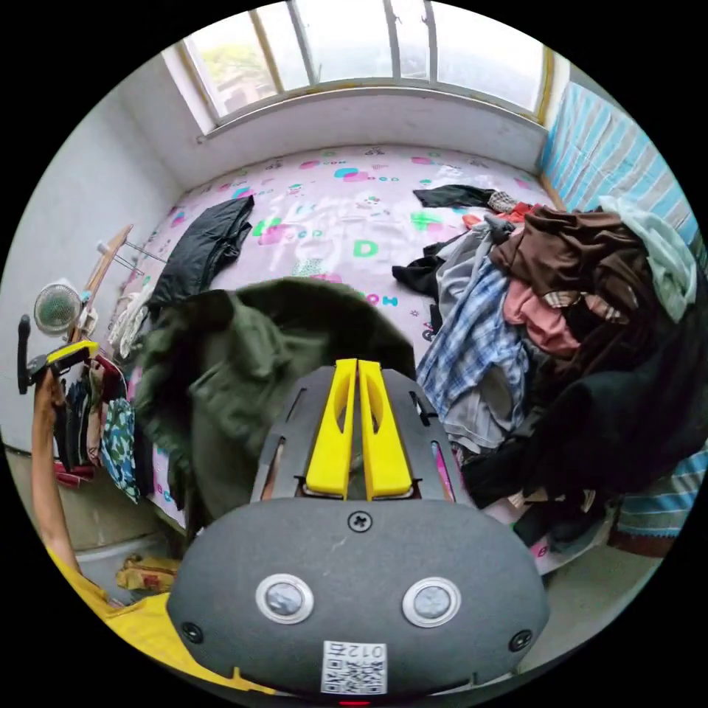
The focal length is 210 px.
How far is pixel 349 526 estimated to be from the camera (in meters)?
0.042

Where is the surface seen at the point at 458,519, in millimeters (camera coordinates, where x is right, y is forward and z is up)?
(28, 42, -43)

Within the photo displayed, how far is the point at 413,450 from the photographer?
0.068 metres

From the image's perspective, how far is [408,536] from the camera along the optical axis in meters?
0.040

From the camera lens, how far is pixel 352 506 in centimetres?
4.7

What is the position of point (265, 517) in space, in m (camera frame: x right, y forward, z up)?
(-0.024, 0.042, -0.042)

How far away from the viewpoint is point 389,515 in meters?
0.045

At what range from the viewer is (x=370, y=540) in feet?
0.128

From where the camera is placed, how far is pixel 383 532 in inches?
1.62

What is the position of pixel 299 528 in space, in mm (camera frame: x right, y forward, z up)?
(-14, 41, -43)

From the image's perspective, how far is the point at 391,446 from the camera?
70 millimetres

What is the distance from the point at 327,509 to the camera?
0.151ft
